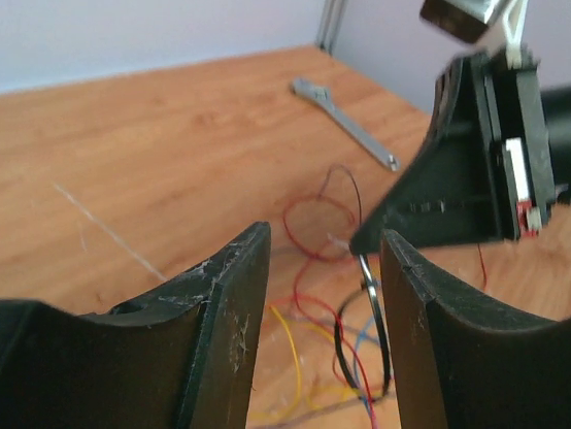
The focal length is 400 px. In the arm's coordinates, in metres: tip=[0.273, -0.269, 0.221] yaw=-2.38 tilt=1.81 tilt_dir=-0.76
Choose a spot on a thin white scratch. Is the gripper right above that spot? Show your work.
Thin white scratch: at (72, 199)
Going straight down, the gripper lands: below the picture
Gap right in the picture ≈ -0.215 m
Gap up in the picture ≈ 0.193 m
Picture right, in the arm's axes = (cos(yaw), sin(yaw)) = (cos(-2.38), sin(-2.38)) = (-0.724, -0.690)
Picture up, in the arm's axes = (-sin(yaw), cos(yaw)) = (0.690, -0.724)
Move = gap right × picture right + gap up × picture up = -0.215 × (-0.724, -0.690) + 0.193 × (0.690, -0.724) = (0.289, 0.009) m
Target = tip + move = (0.273, -0.269) + (0.289, 0.009) = (0.562, -0.260) m
Distance to move = √(0.289² + 0.009²) = 0.289 m
Lined up (within 0.02 m)? 0.289 ≥ 0.02, so no
